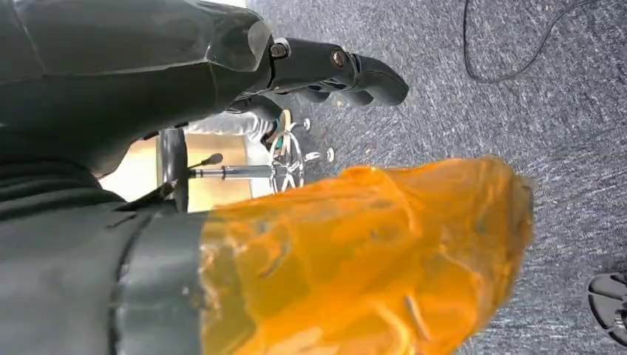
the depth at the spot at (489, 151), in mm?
Looks like 516 mm.
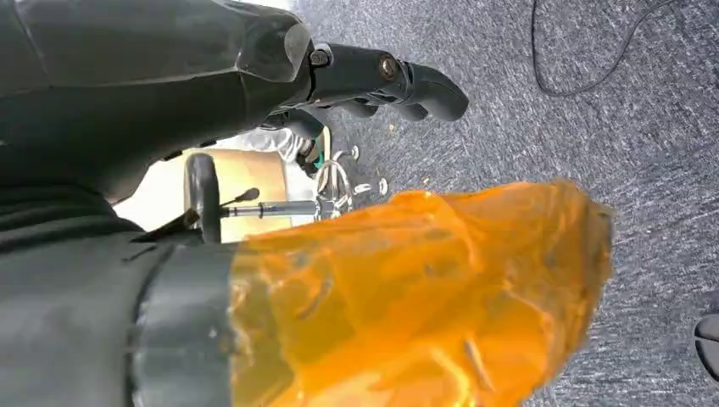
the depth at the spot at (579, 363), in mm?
Looks like 501 mm.
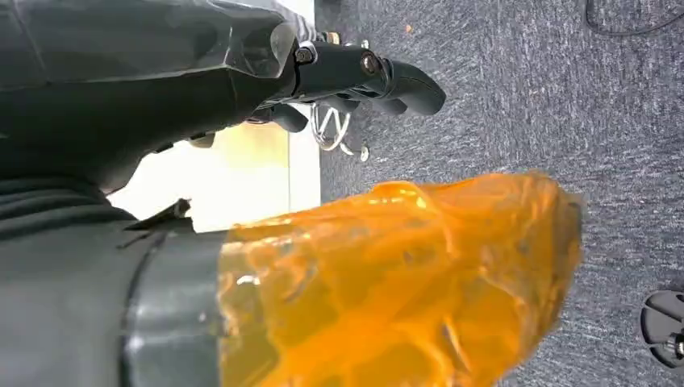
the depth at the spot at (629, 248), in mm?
Looks like 414 mm.
